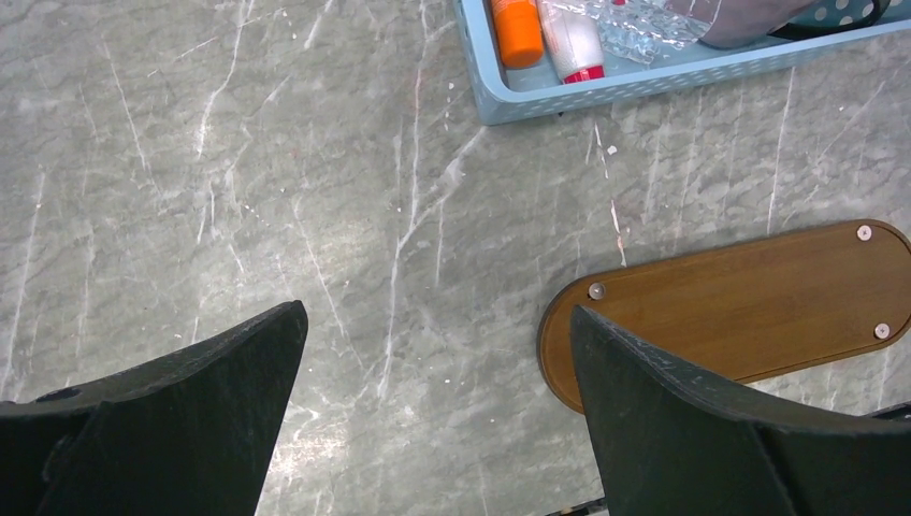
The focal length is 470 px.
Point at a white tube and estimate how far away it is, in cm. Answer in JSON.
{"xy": [570, 29], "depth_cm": 30.9}
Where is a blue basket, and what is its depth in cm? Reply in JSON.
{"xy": [517, 94], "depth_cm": 25.1}
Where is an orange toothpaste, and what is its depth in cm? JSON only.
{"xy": [517, 26], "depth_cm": 30.5}
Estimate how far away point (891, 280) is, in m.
0.351
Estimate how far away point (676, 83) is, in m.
0.320
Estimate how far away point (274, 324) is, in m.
0.125
